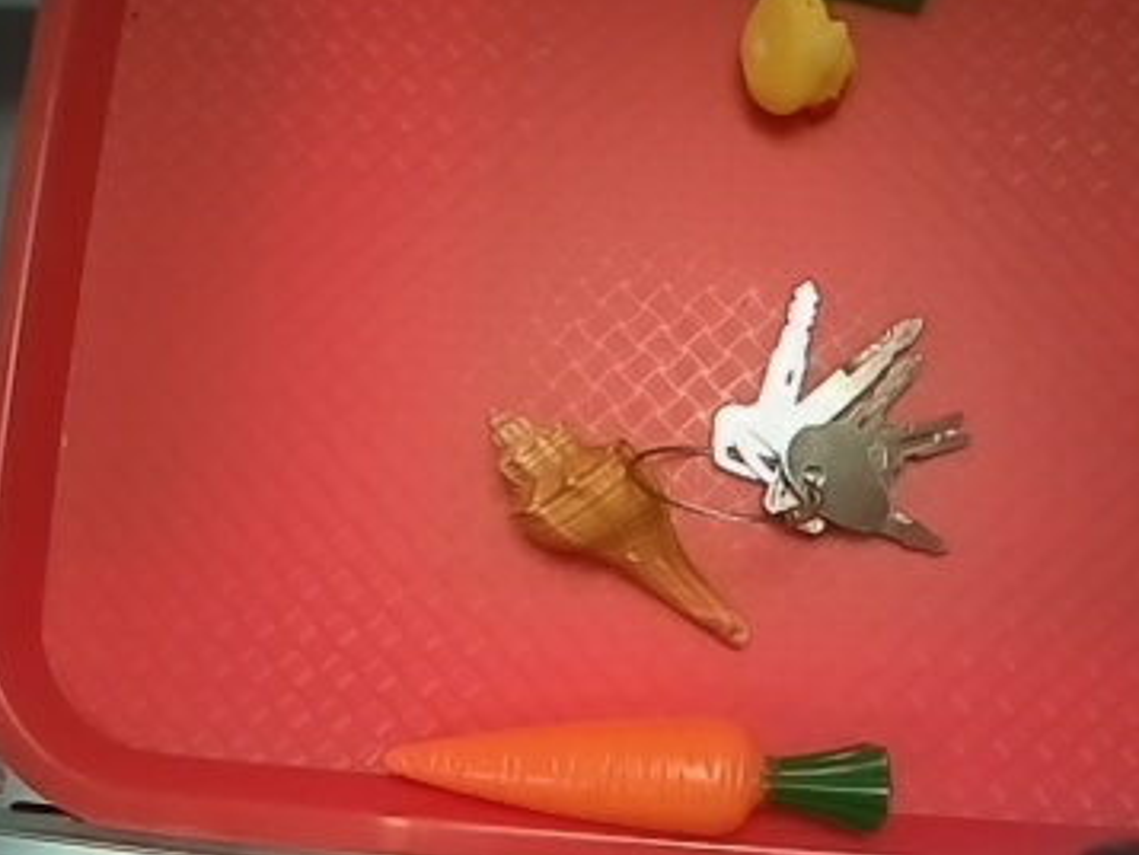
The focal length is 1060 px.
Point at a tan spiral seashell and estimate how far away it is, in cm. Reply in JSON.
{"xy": [604, 518], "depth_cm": 27.7}
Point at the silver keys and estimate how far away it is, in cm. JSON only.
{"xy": [827, 448], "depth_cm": 27.8}
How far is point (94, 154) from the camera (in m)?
0.299
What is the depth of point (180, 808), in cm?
27.4
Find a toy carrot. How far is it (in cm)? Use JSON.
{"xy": [630, 773], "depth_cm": 26.6}
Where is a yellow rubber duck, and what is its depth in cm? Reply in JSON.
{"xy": [796, 49], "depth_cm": 27.8}
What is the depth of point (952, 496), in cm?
28.3
